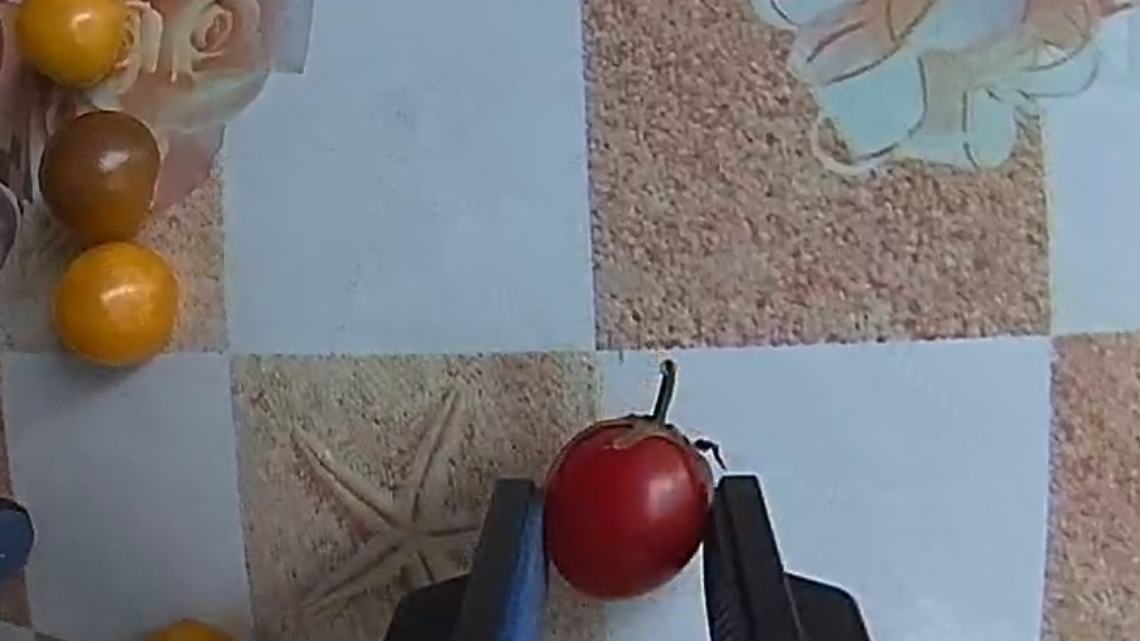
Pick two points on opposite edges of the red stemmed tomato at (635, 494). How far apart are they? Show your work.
Real size ≈ 2.1 cm
Edges: (583, 431), (690, 560)
Apparent size = √((690 - 583)² + (560 - 431)²) = 168 px
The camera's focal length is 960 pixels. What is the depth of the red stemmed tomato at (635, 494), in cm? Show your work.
Distance = focal length × real size / apparent size = 960 × 2.1 / 168 = 12.0 cm
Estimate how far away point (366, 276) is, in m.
0.148
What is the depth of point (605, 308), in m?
0.139
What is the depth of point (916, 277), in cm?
12.9
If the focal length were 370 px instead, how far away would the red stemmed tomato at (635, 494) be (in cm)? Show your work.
Distance = focal length × real size / apparent size = 370 × 2.1 / 168 = 4.6 cm
